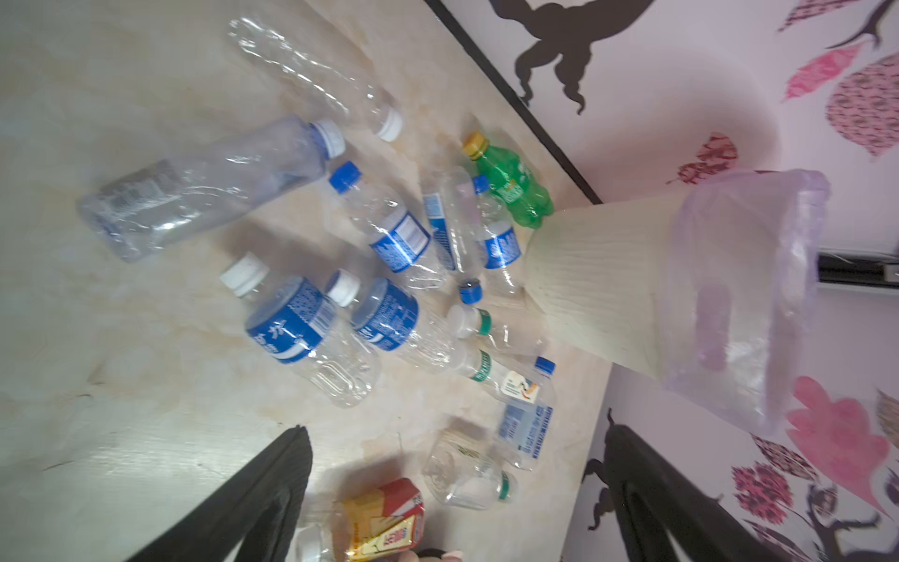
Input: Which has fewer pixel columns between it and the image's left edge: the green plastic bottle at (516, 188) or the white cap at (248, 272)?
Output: the white cap
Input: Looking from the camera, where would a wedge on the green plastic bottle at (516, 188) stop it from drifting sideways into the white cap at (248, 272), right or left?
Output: left
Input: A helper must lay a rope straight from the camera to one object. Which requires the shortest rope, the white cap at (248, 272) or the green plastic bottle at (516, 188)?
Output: the white cap
